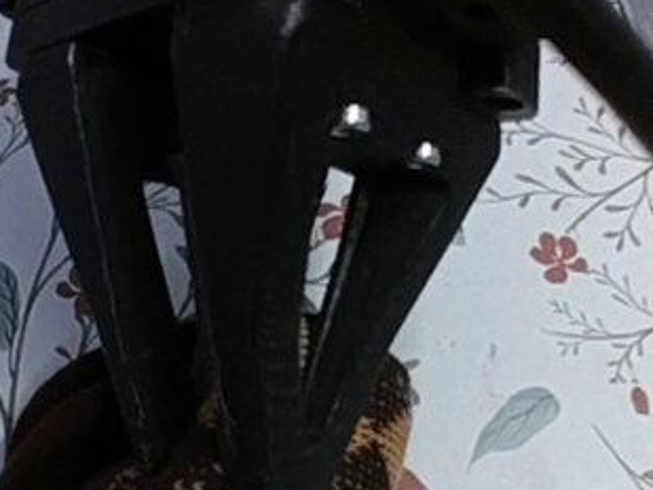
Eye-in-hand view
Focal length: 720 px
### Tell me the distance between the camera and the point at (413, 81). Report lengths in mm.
108 mm.

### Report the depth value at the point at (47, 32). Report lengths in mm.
116 mm.

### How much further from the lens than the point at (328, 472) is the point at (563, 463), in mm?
49 mm.

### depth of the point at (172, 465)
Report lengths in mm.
112 mm.

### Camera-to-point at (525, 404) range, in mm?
171 mm.

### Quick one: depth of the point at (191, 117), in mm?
95 mm.

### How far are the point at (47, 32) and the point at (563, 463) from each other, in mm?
145 mm.

